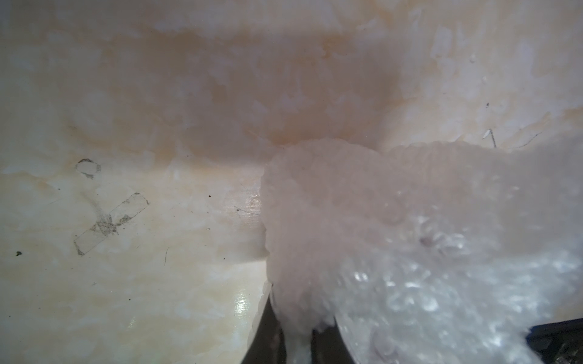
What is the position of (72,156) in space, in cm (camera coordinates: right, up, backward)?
(-13.8, 1.1, -12.7)

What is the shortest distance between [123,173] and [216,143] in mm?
64

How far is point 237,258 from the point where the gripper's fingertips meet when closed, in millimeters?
86

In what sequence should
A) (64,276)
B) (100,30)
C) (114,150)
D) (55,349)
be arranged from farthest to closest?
(55,349) → (64,276) → (114,150) → (100,30)

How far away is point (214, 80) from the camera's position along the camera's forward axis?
0.401 ft

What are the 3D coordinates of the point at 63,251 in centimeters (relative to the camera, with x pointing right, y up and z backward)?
(-16.6, -5.2, -14.7)

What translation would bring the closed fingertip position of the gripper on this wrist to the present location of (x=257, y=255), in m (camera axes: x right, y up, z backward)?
(-0.030, -0.012, -0.073)

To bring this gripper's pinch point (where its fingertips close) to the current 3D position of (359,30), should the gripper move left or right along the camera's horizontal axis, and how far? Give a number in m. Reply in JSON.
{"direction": "right", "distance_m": 0.040}

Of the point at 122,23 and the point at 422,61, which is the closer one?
the point at 122,23

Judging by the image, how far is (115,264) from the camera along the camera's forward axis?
0.510ft

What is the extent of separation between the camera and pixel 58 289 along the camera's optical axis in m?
0.157

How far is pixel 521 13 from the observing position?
130 mm

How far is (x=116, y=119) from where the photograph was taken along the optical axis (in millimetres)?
123

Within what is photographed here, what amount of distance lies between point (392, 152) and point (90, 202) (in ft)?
0.702

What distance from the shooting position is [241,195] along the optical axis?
14.9 centimetres

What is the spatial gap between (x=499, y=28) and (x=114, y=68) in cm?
23.8

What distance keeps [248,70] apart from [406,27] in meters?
0.100

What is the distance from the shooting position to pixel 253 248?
0.542ft

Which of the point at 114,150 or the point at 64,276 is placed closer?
the point at 114,150

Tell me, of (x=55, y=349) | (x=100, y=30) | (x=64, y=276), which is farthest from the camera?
(x=55, y=349)

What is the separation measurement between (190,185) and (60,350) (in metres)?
0.193

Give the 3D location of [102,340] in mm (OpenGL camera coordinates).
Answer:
(-168, -137, -179)

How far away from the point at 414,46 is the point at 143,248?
23.0 cm

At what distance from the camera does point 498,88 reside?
0.145 meters

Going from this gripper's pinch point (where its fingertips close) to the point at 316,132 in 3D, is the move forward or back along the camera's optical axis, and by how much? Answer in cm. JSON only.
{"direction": "forward", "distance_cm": 4.4}

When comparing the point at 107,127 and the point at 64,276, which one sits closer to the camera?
the point at 107,127

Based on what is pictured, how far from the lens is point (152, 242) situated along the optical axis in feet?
0.501
